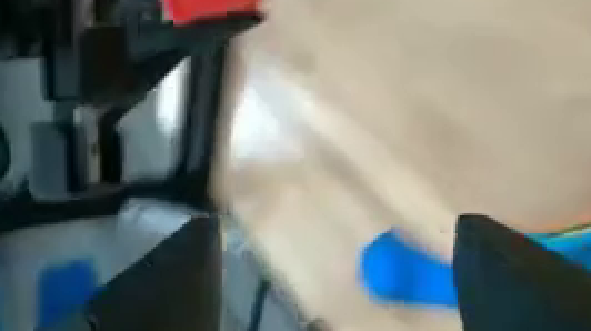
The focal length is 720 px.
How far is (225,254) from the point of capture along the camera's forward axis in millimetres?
851

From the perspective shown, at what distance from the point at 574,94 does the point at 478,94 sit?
73mm

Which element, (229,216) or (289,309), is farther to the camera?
(229,216)

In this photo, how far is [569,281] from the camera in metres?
0.083

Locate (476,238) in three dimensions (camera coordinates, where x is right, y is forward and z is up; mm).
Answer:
(24, 98, -10)

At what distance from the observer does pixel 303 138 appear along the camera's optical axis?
0.660m

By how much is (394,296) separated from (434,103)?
15.0cm

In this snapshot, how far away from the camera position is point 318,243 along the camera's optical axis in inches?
25.97

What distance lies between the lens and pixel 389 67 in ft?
1.770

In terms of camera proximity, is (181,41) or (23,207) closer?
(181,41)

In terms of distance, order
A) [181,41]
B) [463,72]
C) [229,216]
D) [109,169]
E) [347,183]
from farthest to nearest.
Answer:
[229,216] > [347,183] > [463,72] > [109,169] > [181,41]

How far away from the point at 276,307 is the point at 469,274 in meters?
0.661

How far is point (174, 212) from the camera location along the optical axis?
0.819m

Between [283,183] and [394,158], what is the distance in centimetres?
18.0

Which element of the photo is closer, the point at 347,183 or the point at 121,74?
the point at 121,74

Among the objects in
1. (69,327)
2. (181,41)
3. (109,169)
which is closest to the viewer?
(69,327)

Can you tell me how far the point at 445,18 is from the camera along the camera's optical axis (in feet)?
1.577

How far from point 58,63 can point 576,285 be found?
24.4 centimetres

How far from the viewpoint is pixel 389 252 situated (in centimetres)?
54.3

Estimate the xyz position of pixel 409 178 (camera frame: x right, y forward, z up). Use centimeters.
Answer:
(8.4, 53.6, -0.9)

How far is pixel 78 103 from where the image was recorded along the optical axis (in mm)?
286

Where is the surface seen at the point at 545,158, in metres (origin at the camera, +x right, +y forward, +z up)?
(0.144, 0.423, 0.004)

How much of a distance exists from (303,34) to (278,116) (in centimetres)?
9.4
